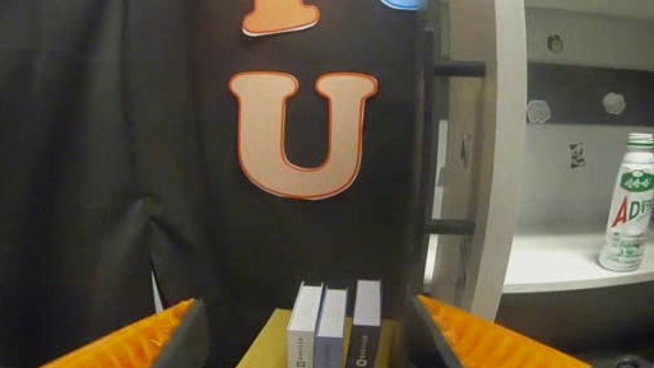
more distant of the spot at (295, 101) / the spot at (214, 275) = spot at (214, 275)
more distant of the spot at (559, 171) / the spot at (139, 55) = spot at (139, 55)
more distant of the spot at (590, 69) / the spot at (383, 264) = spot at (383, 264)
